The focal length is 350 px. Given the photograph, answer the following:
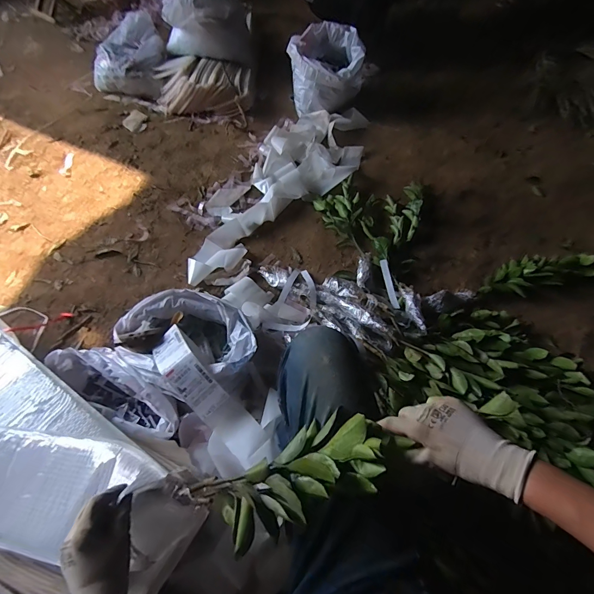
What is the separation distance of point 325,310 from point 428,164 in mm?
778

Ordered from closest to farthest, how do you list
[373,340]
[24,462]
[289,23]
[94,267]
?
1. [24,462]
2. [373,340]
3. [94,267]
4. [289,23]

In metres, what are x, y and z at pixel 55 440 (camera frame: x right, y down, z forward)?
(-0.445, 0.264, 0.654)

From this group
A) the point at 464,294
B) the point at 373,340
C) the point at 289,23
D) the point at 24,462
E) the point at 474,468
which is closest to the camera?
the point at 474,468

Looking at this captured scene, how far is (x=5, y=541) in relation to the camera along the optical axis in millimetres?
587

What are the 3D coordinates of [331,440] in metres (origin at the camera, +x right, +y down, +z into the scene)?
(0.046, 0.191, 0.470)

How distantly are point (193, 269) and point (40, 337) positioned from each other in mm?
466

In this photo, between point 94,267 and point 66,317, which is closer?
point 66,317

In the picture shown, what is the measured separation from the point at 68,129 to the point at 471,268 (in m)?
1.692

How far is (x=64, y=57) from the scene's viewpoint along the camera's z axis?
1746 millimetres

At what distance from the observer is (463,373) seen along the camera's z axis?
76.5cm

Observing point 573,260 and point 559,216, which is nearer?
point 573,260

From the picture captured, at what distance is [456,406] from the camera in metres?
0.433

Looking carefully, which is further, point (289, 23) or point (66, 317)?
point (289, 23)

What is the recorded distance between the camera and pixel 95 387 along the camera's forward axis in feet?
2.872

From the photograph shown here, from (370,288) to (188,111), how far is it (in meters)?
1.131

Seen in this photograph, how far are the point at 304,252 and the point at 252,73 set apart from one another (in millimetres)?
968

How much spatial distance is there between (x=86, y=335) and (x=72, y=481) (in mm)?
528

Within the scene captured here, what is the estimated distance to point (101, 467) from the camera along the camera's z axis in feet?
1.922

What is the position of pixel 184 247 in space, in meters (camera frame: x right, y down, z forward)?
(-0.379, -0.166, 1.195)

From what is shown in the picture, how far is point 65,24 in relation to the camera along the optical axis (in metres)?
1.921

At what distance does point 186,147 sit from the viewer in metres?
1.441

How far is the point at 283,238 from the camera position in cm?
121.2
